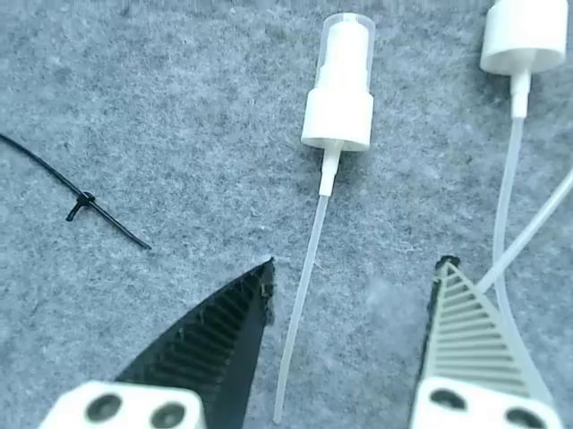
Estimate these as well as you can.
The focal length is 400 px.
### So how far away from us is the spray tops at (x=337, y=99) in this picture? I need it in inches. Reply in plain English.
From the lens, the spray tops at (x=337, y=99) is about 5.0 inches away.

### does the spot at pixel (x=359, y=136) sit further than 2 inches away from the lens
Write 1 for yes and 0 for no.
1

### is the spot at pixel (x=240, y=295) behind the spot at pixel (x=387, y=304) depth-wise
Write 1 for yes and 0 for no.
0

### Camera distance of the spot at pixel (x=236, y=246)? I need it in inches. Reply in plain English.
In this image, the depth of the spot at pixel (x=236, y=246) is roughly 6.1 inches.

